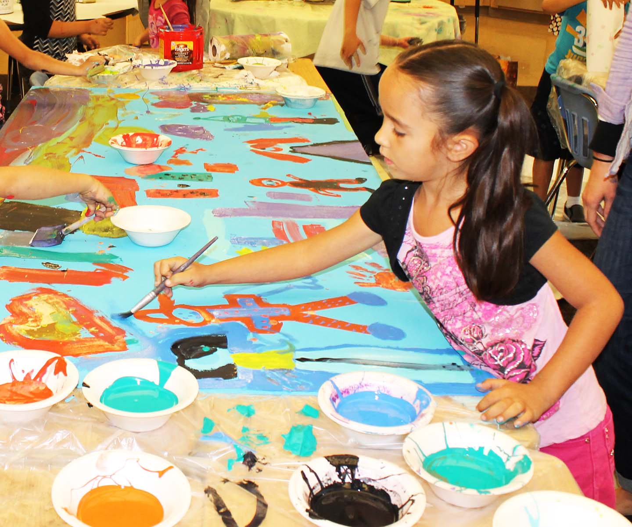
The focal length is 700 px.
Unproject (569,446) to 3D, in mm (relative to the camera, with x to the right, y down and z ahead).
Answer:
(498, 358, 1367)

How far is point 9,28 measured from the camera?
3670 millimetres

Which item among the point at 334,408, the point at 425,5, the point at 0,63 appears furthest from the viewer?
the point at 0,63

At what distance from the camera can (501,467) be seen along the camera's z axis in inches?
37.4

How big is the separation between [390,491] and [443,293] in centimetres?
55

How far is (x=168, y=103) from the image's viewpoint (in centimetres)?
272

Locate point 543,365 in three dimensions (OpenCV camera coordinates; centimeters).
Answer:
(45, 20, 137)

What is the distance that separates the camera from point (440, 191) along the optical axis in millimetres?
1359

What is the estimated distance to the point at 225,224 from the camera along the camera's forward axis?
177cm

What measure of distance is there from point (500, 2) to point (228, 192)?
8591 mm

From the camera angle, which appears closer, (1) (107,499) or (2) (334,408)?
(1) (107,499)

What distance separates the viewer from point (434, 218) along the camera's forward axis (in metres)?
1.37

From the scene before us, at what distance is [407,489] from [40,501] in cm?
45

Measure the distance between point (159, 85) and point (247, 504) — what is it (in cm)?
238

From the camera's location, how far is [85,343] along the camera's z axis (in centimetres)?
124

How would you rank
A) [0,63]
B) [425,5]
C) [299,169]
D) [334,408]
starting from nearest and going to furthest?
1. [334,408]
2. [299,169]
3. [425,5]
4. [0,63]

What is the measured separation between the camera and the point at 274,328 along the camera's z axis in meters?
1.34

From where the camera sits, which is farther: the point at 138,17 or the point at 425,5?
the point at 138,17

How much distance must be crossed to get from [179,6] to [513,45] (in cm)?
583

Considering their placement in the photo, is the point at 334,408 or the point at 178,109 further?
the point at 178,109

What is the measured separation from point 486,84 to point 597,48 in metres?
1.83

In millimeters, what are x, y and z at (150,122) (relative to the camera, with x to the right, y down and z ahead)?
(-589, -504, 2484)

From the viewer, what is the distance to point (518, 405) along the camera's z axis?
1.08 m
